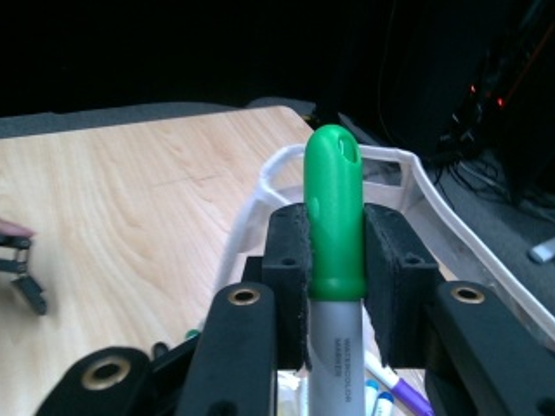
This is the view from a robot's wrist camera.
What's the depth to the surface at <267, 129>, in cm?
Around 66.7 centimetres
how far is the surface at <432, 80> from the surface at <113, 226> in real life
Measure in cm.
Around 135.8 centimetres
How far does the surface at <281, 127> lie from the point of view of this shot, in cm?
Around 68.2 centimetres
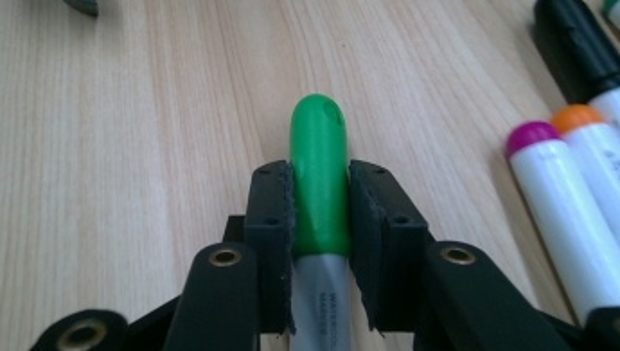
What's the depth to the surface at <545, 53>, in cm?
Around 14.8 centimetres
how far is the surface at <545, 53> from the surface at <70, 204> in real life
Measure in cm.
Around 17.2 centimetres
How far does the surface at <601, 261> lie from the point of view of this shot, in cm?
Around 10.2 centimetres
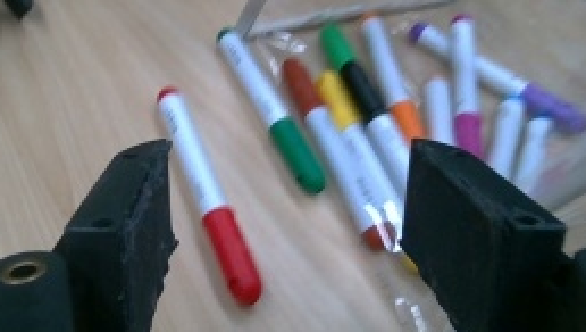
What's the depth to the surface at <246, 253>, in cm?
Around 23.4 centimetres
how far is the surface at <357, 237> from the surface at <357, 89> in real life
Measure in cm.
Around 8.8 centimetres
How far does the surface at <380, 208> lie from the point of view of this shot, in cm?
Around 26.4 centimetres
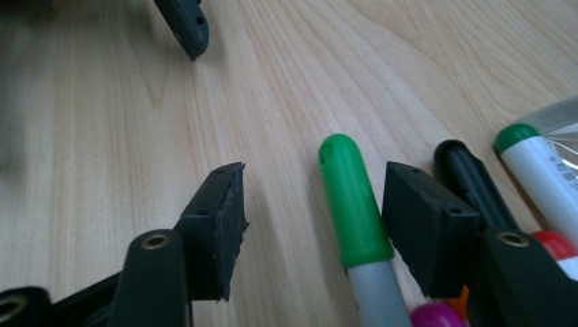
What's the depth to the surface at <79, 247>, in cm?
Around 10.1 centimetres
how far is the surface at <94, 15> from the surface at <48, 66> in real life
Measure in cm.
Around 3.7 centimetres
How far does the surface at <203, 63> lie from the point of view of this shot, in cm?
Around 14.0 centimetres
